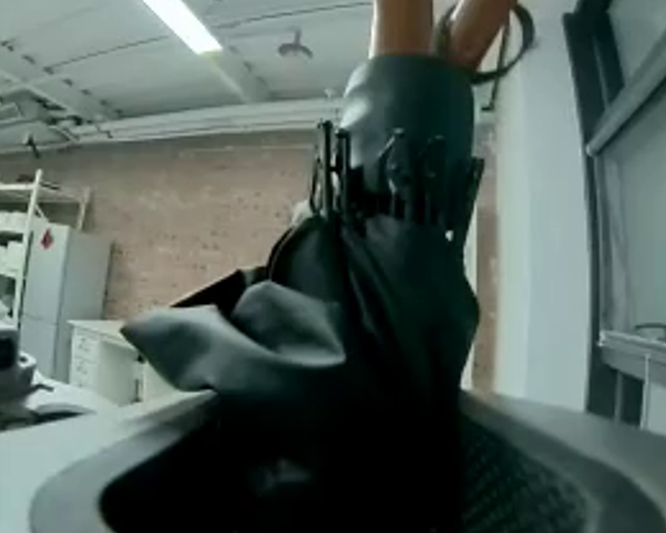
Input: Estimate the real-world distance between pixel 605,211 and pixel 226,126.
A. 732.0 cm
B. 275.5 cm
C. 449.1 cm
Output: B
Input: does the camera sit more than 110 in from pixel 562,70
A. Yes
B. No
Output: B
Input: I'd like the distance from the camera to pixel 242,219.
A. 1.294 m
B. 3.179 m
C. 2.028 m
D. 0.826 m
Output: B
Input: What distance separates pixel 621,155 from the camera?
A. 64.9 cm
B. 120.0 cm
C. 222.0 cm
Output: B
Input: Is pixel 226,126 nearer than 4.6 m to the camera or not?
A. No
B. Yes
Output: B
